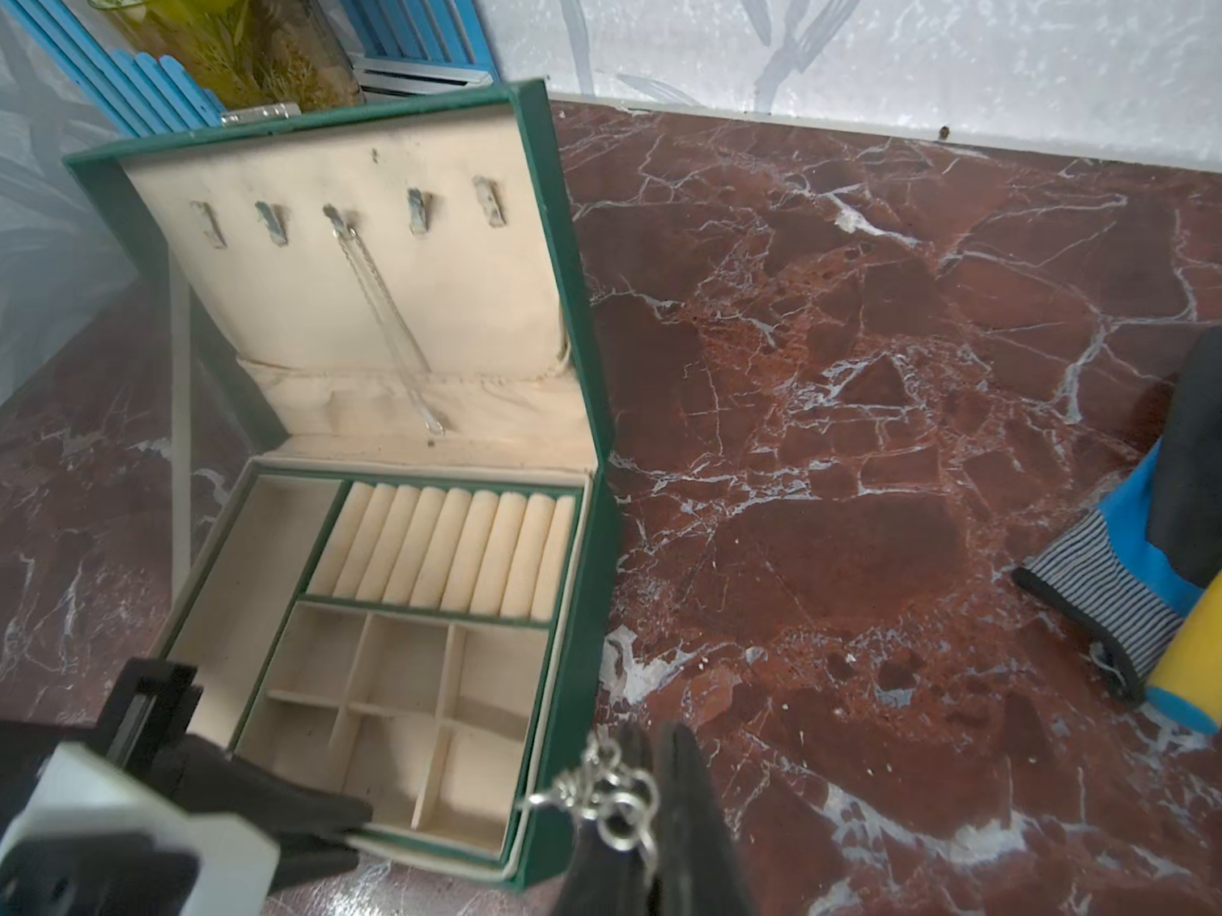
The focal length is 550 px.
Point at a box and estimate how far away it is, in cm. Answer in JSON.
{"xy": [390, 614], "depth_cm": 27.7}
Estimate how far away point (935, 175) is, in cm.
43.5
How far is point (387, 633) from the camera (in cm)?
28.0
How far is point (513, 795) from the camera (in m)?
0.235
